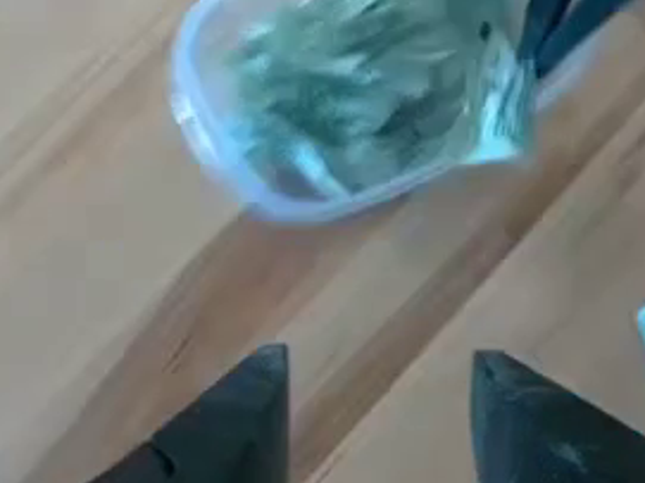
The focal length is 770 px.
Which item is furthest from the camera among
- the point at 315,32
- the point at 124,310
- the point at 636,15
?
the point at 636,15

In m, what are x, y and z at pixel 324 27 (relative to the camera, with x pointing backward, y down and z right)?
(-0.267, -0.074, 0.001)

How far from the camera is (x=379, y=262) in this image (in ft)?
0.978

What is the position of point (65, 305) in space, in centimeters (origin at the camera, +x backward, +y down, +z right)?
(-28.7, 2.4, -9.6)

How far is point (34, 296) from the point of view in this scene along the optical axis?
287 millimetres

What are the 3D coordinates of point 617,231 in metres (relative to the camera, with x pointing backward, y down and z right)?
(-0.307, -0.004, 0.117)

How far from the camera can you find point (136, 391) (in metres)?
0.281

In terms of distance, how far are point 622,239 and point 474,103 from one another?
8.2 centimetres

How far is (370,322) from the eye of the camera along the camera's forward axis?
0.292 meters

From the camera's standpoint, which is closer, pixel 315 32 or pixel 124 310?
pixel 315 32

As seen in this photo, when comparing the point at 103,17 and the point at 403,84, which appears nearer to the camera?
the point at 403,84

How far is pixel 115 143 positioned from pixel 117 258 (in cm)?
4.6

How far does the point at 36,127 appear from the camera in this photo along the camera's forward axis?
0.302 meters

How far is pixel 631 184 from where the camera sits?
312 mm

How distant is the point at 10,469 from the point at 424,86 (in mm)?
202

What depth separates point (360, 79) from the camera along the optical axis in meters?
0.269

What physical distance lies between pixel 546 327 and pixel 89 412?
0.174 meters

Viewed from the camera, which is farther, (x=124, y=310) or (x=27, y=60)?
(x=27, y=60)

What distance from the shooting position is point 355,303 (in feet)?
0.964

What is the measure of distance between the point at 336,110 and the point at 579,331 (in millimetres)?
126

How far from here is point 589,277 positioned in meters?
0.302

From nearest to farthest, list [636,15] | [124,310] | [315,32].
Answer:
[315,32]
[124,310]
[636,15]

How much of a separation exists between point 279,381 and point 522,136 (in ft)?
0.707
